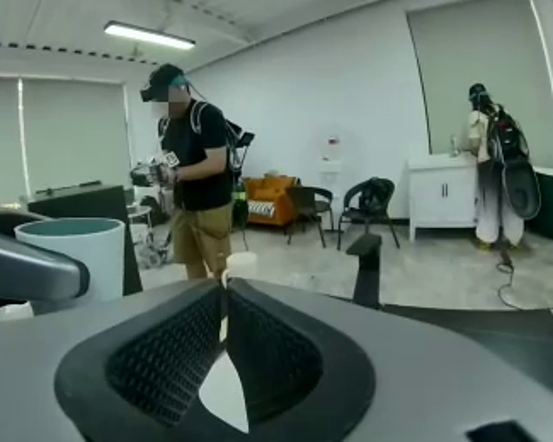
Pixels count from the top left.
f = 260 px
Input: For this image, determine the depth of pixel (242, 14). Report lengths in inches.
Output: 92.7 in.
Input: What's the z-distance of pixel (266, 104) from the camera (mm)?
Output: 3226 mm.
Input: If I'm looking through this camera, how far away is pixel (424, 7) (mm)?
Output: 2031 mm.
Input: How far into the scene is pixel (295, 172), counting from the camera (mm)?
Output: 3365 mm.
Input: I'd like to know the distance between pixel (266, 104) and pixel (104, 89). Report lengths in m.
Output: 2.514 m.
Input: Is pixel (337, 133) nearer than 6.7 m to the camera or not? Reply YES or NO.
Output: YES.
